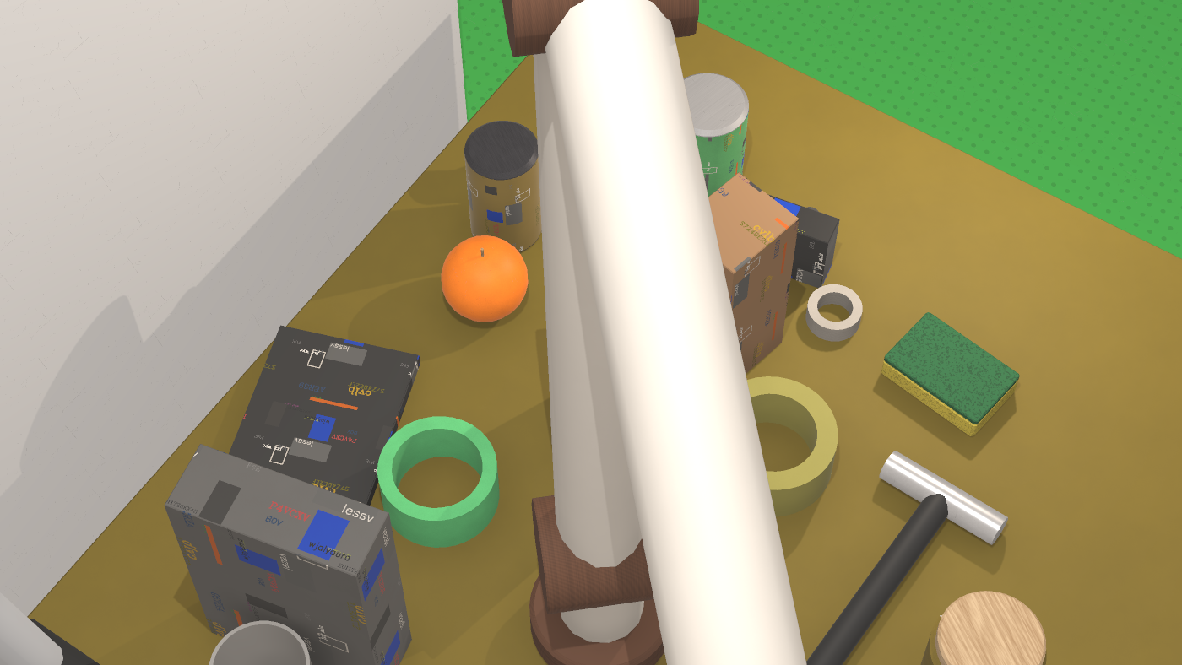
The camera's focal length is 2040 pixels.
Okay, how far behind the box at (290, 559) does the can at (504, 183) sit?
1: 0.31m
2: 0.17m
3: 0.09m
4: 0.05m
1: 0.31m
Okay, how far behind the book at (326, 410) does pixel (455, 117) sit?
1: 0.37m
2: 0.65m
2: 0.65m
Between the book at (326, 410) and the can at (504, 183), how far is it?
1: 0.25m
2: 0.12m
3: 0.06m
1: 0.25m
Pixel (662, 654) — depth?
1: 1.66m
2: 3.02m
1: 1.66m
